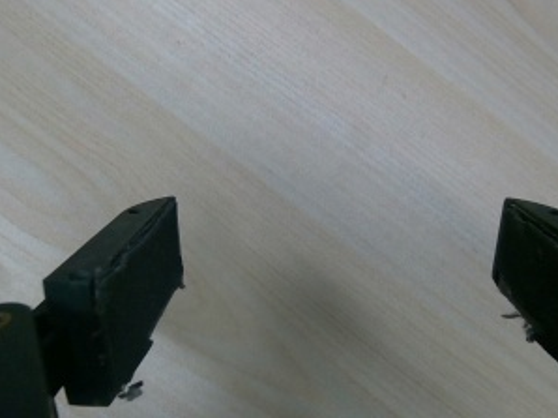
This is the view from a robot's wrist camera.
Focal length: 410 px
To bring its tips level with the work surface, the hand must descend 33mm.
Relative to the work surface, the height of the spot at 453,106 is 0mm.
